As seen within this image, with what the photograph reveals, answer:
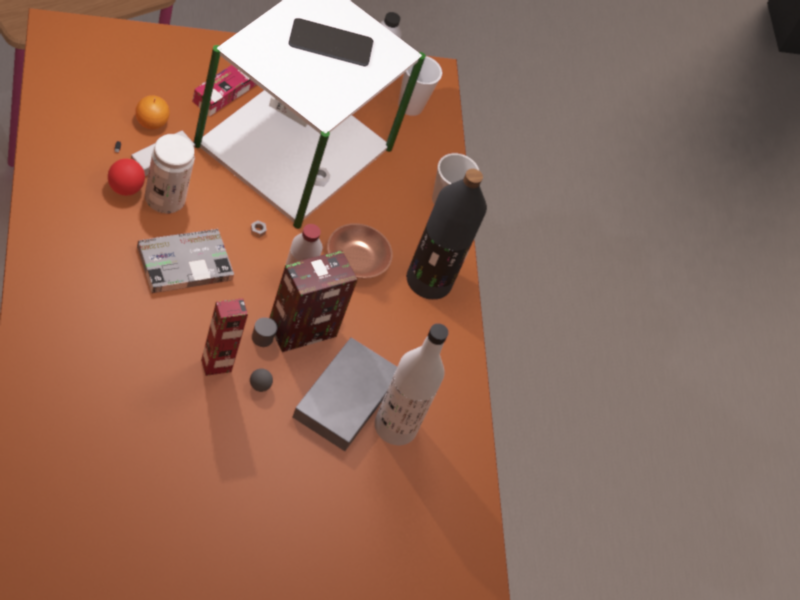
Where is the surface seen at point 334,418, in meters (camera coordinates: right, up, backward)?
(-0.110, -0.199, -2.818)

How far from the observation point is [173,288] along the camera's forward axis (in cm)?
292.4

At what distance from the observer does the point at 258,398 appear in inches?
112.01

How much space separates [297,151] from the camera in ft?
10.348

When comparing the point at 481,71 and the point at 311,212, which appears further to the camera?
the point at 481,71

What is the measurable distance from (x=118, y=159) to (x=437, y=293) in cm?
63.2

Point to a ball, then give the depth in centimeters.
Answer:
[126, 177], 296.8 centimeters

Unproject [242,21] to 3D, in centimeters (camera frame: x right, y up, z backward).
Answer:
(-43.3, 76.5, -460.8)

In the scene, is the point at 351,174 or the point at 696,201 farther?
the point at 696,201

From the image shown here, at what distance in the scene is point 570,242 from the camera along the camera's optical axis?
443.5 cm

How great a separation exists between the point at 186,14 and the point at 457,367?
6.421 ft

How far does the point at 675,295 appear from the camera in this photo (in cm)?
441.6

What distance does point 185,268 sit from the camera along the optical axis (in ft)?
9.630

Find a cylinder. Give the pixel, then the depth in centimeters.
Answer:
(264, 332), 287.9 centimeters

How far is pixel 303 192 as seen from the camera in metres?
2.986

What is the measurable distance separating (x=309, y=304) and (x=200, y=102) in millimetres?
566

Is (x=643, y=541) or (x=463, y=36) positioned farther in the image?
(x=463, y=36)

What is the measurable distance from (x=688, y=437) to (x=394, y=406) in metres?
1.582

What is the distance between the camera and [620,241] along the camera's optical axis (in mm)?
4477
